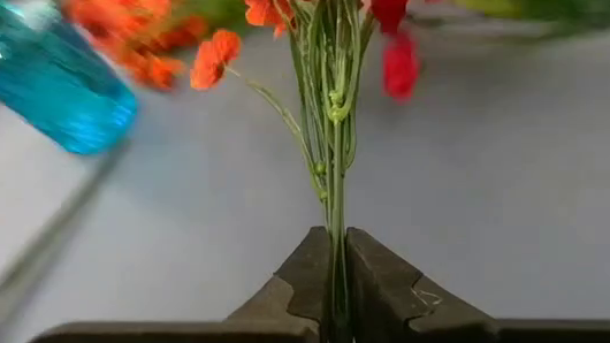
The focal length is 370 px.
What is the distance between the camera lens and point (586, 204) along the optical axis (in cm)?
16.4

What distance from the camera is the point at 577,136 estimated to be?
0.181 meters

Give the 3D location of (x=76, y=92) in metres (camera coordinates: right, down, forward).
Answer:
(-0.140, -0.048, 0.227)

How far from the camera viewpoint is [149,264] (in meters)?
0.199

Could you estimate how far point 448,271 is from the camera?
0.162m

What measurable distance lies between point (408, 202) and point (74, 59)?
208 mm

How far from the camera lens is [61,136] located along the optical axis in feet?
0.798

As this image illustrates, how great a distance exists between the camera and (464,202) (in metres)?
0.177

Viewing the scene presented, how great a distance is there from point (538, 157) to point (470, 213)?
45 mm

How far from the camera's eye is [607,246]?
15.3 cm

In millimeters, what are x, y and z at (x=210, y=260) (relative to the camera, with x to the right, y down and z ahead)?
(-49, 46, 192)

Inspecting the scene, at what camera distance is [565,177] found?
172 millimetres

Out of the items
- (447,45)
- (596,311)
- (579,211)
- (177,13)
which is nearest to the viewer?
(596,311)

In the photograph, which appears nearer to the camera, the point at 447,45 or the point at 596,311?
the point at 596,311

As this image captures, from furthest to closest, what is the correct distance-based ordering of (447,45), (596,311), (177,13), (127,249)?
(177,13), (447,45), (127,249), (596,311)

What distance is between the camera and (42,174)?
258mm

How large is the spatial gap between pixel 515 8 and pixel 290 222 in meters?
0.181

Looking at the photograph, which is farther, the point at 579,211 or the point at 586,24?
the point at 586,24

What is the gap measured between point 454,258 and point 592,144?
0.089 meters

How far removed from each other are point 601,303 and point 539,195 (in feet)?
0.163

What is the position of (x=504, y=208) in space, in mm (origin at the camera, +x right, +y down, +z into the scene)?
(92, 17, 171)

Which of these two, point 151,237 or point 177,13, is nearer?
point 151,237

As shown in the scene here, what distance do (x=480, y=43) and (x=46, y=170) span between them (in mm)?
300
